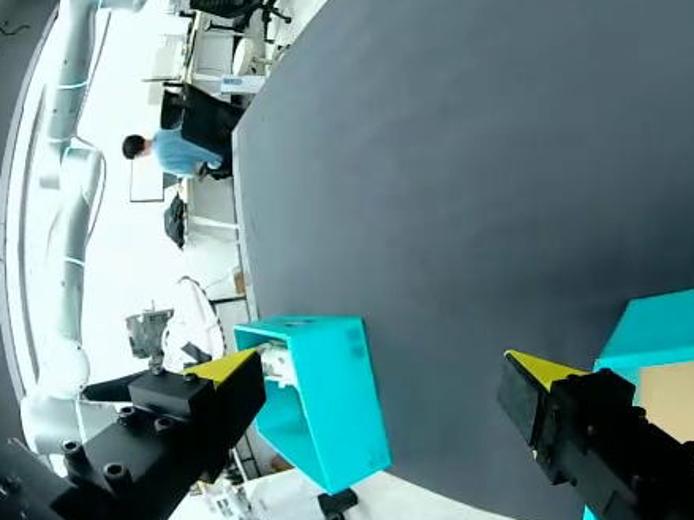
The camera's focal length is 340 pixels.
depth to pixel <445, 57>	35.6 centimeters
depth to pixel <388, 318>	50.7 centimeters
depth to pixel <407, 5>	39.1 centimeters
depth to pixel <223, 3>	205.3 centimeters
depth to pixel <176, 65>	304.5 centimeters
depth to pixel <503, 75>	29.6 centimeters
